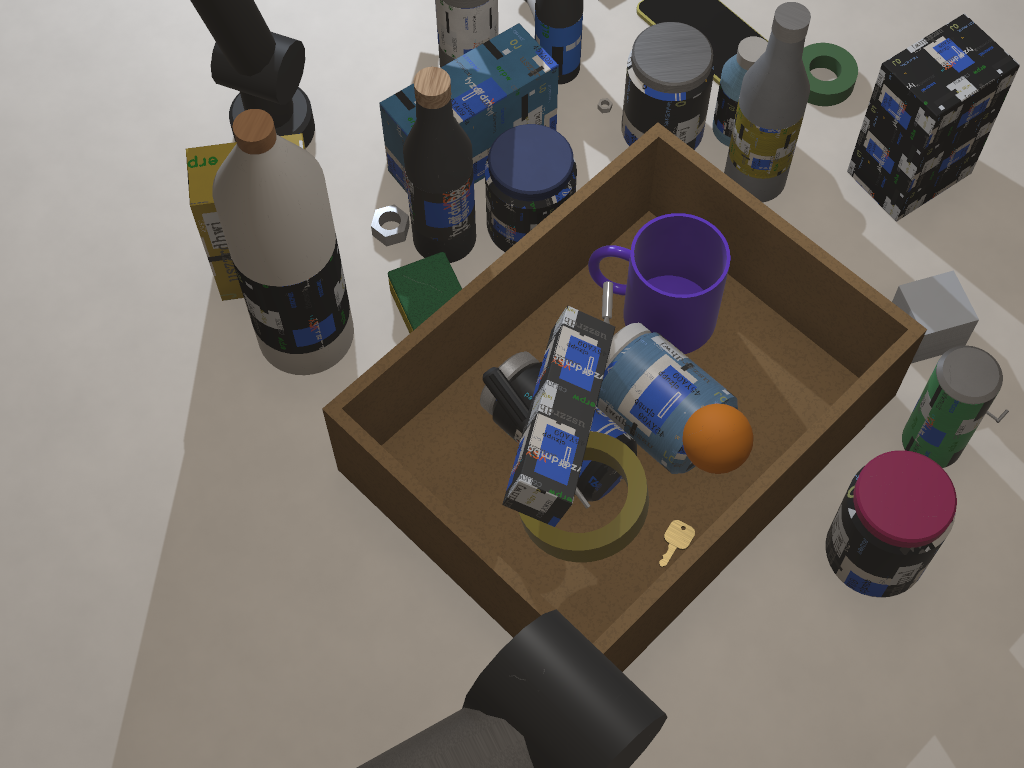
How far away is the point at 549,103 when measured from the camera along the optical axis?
144.8 centimetres

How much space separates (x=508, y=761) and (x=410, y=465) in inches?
20.50

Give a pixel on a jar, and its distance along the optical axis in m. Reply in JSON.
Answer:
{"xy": [656, 393], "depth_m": 1.275}

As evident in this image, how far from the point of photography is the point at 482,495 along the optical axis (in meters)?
1.32

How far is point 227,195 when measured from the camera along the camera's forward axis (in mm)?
1169

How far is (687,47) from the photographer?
140.0cm

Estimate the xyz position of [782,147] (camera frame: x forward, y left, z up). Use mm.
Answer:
(1388, -245, 214)

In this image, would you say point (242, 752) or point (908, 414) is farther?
point (908, 414)

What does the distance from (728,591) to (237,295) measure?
52.0 centimetres

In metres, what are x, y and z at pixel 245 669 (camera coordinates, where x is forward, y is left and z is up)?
(1.255, 0.218, -0.234)

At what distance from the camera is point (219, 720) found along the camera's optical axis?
4.054 feet

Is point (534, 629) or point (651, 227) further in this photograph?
point (651, 227)

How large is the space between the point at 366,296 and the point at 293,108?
207mm

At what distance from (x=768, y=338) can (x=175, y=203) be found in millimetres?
576

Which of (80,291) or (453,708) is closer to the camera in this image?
(453,708)

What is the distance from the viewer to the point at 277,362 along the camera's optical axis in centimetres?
137.0

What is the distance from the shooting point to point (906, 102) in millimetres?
1335

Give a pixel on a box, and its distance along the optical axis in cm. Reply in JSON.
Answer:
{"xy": [931, 116], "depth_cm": 131.5}

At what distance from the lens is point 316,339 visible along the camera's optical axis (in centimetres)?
133.0
